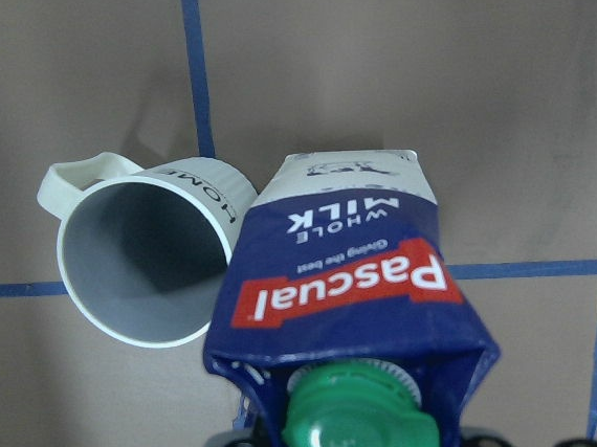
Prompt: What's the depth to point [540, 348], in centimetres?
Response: Roughly 31.1 cm.

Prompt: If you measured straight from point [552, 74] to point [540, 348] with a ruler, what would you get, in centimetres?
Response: Roughly 16.9 cm.

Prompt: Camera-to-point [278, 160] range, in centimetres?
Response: Roughly 29.9 cm.

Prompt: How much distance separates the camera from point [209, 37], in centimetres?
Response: Roughly 28.5 cm.

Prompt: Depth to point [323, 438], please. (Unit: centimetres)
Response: Roughly 9.9 cm.

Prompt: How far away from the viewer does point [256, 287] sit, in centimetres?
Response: Roughly 12.8 cm.

